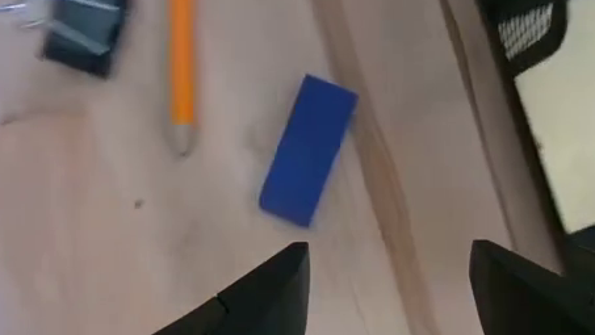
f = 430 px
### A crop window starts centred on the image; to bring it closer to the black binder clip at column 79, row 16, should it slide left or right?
Left

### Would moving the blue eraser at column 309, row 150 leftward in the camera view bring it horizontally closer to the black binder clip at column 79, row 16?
Yes

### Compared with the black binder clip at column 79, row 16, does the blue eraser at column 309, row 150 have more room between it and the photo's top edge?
Yes

